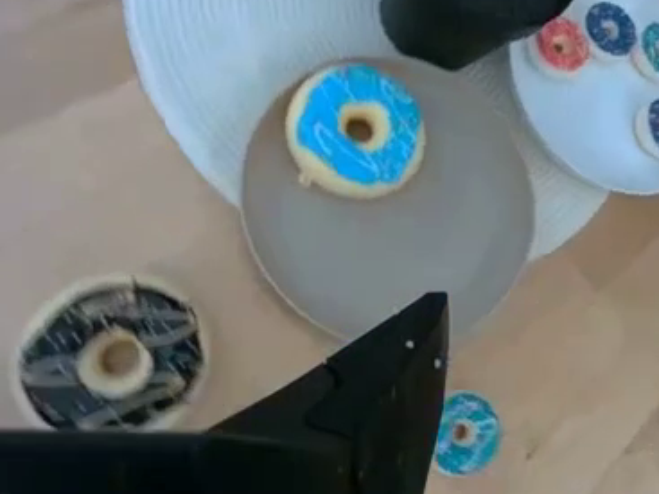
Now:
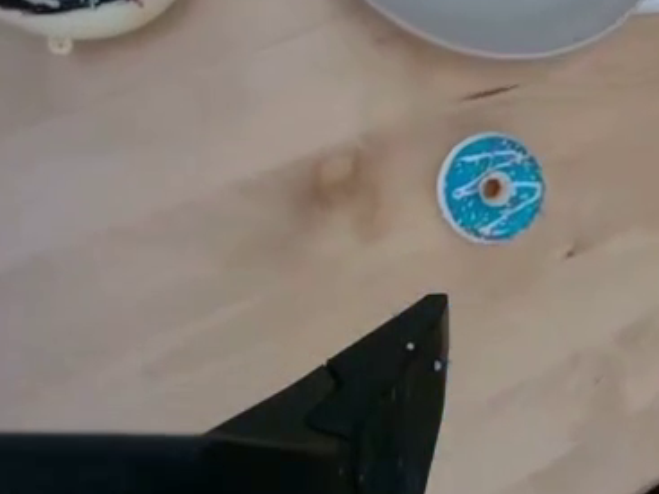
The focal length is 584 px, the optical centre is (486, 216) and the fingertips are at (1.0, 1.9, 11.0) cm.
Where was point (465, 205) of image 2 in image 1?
[448, 455]
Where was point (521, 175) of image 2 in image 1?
[480, 416]
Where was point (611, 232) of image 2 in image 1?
[553, 428]
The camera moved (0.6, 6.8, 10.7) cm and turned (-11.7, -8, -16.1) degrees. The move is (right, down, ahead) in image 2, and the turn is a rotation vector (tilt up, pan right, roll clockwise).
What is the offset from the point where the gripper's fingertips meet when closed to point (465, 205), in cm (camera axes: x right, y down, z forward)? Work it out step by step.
In image 1: (448, 455)
Lens distortion: small
With the camera's turn undone = (448, 455) rotated by (11.7, 8, 16.1) degrees = (484, 318)
Disparity in y = 318 − 205 = 113 px
Pixels from centre = 318 − 216 = 102 px
Depth = (focal length × move down − pixels from centre × move ahead) ÷ disparity = (584 × 6.8 − 102 × 10.7) ÷ 113 = (3971.2 − 1091.4) ÷ 113 = 2879.8 ÷ 113 = 25.5 cm
Right of the camera = (x − centre x) × depth ÷ focal length = (465 − 486) × 25.5 ÷ 584 = -0.9 cm
Down from the camera = (y − centre y) × depth ÷ focal length = (205 − 216) × 25.5 ÷ 584 = -0.5 cm
From the fingertips = (right, down, depth) − fingertips = (-0.9, -0.5, 25.5) − (1.0, 1.9, 11.0) = (-1.9, -2.4, 14.5) cm
Between the fingers? no
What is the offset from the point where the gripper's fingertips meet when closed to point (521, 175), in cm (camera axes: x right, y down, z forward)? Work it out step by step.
In image 1: (480, 416)
Lens distortion: small
With the camera's turn undone = (480, 416) rotated by (11.7, 8, 16.1) degrees = (523, 294)
Disparity in y = 294 − 175 = 119 px
Pixels from centre = 294 − 216 = 78 px
Depth = (focal length × move down − pixels from centre × move ahead) ÷ disparity = (584 × 6.8 − 78 × 10.7) ÷ 119 = (3971.2 − 834.6) ÷ 119 = 3136.6 ÷ 119 = 26.4 cm
Right of the camera = (x − centre x) × depth ÷ focal length = (521 − 486) × 26.4 ÷ 584 = 1.6 cm
Down from the camera = (y − centre y) × depth ÷ focal length = (175 − 216) × 26.4 ÷ 584 = -1.9 cm
From the fingertips = (right, down, depth) − fingertips = (1.6, -1.9, 26.4) − (1.0, 1.9, 11.0) = (0.6, -3.8, 15.4) cm
Between the fingers? no
